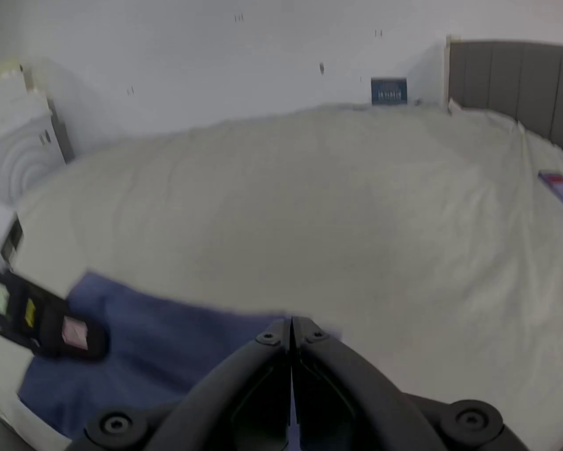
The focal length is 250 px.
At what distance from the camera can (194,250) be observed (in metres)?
0.314

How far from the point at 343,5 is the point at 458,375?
1.235 meters

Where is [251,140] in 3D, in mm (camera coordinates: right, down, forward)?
(-83, -232, 664)

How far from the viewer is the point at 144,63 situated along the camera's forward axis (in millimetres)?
960

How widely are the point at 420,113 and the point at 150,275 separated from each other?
875mm

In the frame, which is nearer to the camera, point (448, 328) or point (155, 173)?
point (448, 328)

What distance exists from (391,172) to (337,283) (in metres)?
0.250

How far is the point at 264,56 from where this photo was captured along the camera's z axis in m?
0.939

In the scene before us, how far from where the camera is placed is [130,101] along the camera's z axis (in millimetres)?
1075

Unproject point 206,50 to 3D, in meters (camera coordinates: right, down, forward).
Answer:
(-0.354, -0.787, 0.929)

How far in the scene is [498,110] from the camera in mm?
538

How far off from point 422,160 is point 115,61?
1460 millimetres

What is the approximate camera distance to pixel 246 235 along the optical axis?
32.5cm

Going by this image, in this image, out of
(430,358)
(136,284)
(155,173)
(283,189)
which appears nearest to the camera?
(430,358)

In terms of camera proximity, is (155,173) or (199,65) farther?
(199,65)

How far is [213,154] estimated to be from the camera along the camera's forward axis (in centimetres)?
60.5

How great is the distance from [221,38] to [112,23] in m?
0.659

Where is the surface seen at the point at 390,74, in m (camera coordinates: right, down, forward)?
(0.488, -0.678, 0.929)

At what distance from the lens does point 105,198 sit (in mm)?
494

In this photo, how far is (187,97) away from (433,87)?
3.906 ft

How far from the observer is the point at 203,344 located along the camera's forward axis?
19.8cm

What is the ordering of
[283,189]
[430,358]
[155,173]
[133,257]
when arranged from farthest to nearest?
[155,173] → [283,189] → [133,257] → [430,358]

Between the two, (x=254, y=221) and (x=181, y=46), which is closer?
(x=254, y=221)
